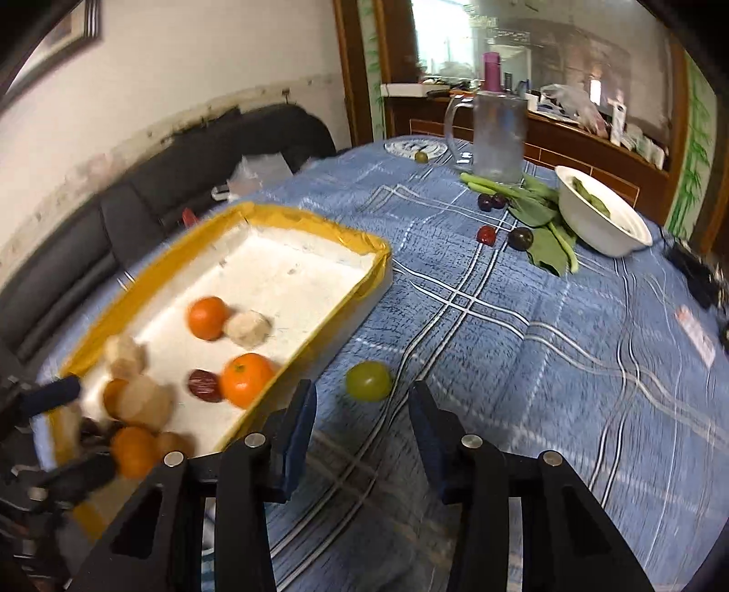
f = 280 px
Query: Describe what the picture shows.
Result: A dark gripper reaches over a table with a blue lined cloth, where a yellow-rimmed tray of round items sits near a small green fruit, with a white bowl, leafy greens and a clear jug further back.
Query: am i right that the red date at pixel (486, 234) is further from camera than the point at (386, 211)
Result: No
Query: Note to self: check how much farther the small green fruit at pixel (421, 157) is from the camera than the blue checked tablecloth at pixel (546, 342). Give it in inches.
Result: Approx. 9.9 inches
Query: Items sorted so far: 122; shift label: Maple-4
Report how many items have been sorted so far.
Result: 122 items
Query: Say the depth of the point at (164, 426). Give it in inches.
Result: Approx. 5.9 inches
Query: checking depth order, the point at (372, 100) or the point at (395, 184) nearer the camera?
Result: The point at (395, 184)
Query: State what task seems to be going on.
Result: The gripper seems to be moving small round items between the table and a tray.
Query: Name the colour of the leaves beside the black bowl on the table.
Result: The bowl is white; the leaves are green.
